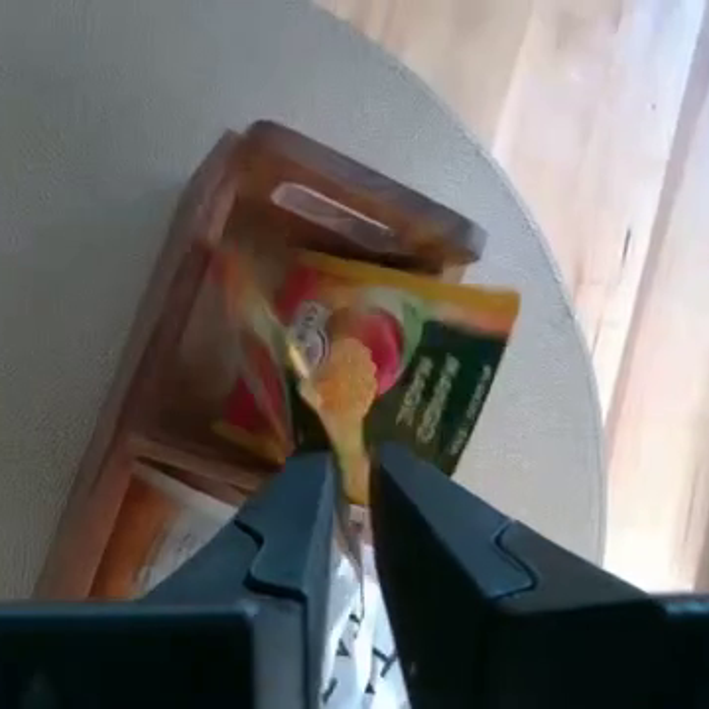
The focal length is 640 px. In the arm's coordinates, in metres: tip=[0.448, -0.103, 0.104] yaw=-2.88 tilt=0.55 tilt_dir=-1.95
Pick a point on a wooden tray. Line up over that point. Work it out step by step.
Wooden tray: pixel (278, 190)
Going straight down, the gripper lands at: (216, 433)
Error right in the picture ≈ 0.004 m
Error up in the picture ≈ 0.064 m
Picture right, in the arm's axes = (cos(yaw), sin(yaw)) = (cos(-2.88), sin(-2.88)) = (-0.966, -0.259)
Picture up, in the arm's axes = (-sin(yaw), cos(yaw)) = (0.259, -0.966)
Move = error right × picture right + error up × picture up = 0.004 × (-0.966, -0.259) + 0.064 × (0.259, -0.966) = (0.013, -0.063) m
Goal = tip + move = (0.448, -0.103) + (0.013, -0.063) = (0.461, -0.166) m
Length of the move = √(0.013² + (-0.063)²) = 0.064 m
Lined up already (within 0.02 m)? 0.064 ≥ 0.02, so no
